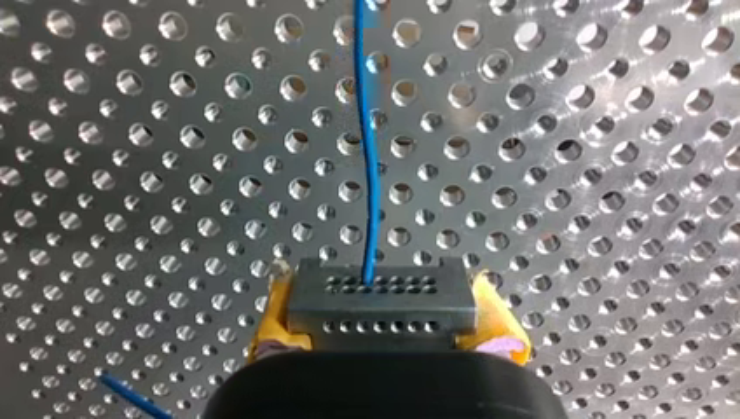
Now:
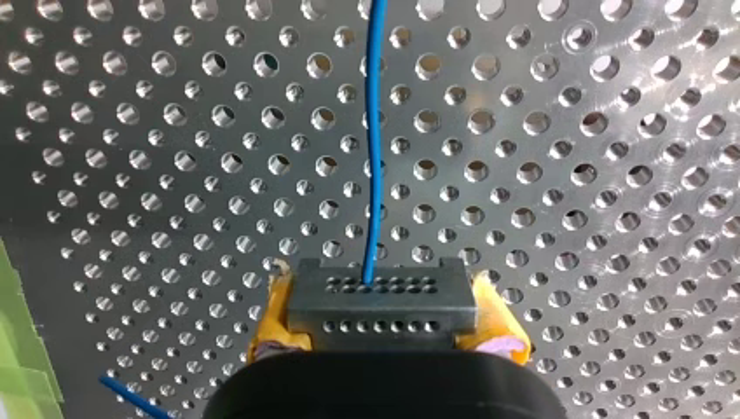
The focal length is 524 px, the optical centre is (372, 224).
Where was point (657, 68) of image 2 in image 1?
[571, 97]
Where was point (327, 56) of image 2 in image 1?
[246, 77]
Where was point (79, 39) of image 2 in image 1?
out of view
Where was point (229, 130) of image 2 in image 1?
[148, 148]
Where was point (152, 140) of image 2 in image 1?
[68, 158]
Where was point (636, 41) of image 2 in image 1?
[550, 69]
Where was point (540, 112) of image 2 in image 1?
[460, 137]
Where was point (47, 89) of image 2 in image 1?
out of view
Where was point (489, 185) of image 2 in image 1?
[414, 207]
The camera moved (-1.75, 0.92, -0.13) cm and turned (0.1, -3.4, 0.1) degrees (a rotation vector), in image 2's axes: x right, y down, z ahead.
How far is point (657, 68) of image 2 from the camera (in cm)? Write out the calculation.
In image 1: (571, 97)
Lens distortion: small
Without the rotation = (571, 97) rotated by (-0.1, 3.4, -0.1) degrees = (607, 94)
Parallax in x = 607 - 657 = -50 px
Pixels from centre = 607 - 372 = 235 px
Depth = (focal length * move right - pixels from centre * move ahead) / parallax = (524 * (-1.75) - 235 * (-0.13)) / (-50) = (-917 - (-30.55)) / (-50) = -886.45 / (-50) = 17.7 cm
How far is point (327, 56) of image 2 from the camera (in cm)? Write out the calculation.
In image 1: (246, 77)
Lens distortion: small
Without the rotation = (246, 77) rotated by (-0.1, 3.4, -0.1) degrees = (278, 80)
Parallax in x = 278 - 327 = -49 px
Pixels from centre = 278 - 372 = -94 px
Depth = (focal length * move right - pixels from centre * move ahead) / parallax = (524 * (-1.75) - (-94) * (-0.13)) / (-49) = (-917 - 12.22) / (-49) = -929.22 / (-49) = 19.0 cm
